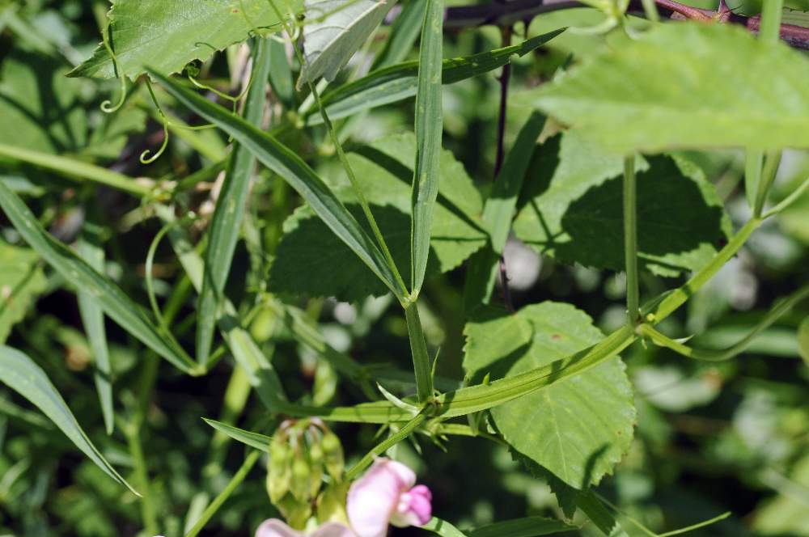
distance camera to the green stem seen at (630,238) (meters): 0.268
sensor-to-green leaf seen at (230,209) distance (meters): 0.344
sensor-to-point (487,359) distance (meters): 0.326
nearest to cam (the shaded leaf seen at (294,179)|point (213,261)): shaded leaf seen at (294,179)
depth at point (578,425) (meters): 0.309
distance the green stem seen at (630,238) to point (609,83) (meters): 0.060
